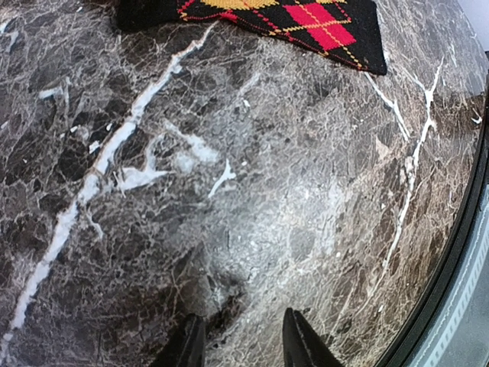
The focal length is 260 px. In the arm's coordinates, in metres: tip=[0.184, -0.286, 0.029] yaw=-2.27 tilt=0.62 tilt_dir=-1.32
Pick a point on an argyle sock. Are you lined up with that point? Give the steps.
Argyle sock: at (338, 30)
Going straight down, the gripper lands at: (227, 306)
Gap right in the image ~ 0.074 m
Gap up in the image ~ 0.155 m
Image right, in the arm's axes = (cos(yaw), sin(yaw)) = (cos(-2.27), sin(-2.27)) = (-0.644, -0.765)
Image up, in the arm's axes = (-sin(yaw), cos(yaw)) = (0.765, -0.644)
Move = gap right * image right + gap up * image up = 0.074 * (-0.644, -0.765) + 0.155 * (0.765, -0.644) = (0.071, -0.156) m
Goal = tip + move = (0.184, -0.286) + (0.071, -0.156) = (0.255, -0.442) m
Distance to move = sqrt(0.071**2 + (-0.156)**2) = 0.171 m
Lined up (within 0.02 m)? 0.171 >= 0.02, so no
